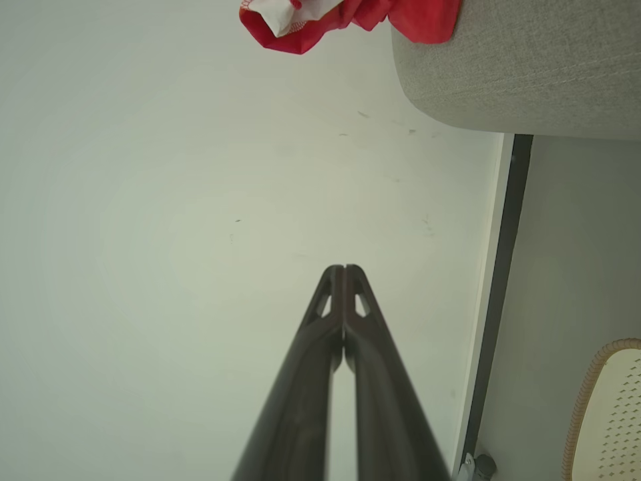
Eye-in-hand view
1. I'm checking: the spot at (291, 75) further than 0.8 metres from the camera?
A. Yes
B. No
B.
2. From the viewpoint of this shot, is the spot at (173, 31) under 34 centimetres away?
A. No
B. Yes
A.
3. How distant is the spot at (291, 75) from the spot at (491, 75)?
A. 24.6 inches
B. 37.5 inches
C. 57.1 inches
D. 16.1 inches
D.
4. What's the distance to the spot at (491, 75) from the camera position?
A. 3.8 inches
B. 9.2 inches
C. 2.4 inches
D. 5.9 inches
B.
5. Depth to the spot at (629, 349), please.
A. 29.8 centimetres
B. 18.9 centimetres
A.
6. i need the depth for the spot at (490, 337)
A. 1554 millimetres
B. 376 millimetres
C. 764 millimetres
C.
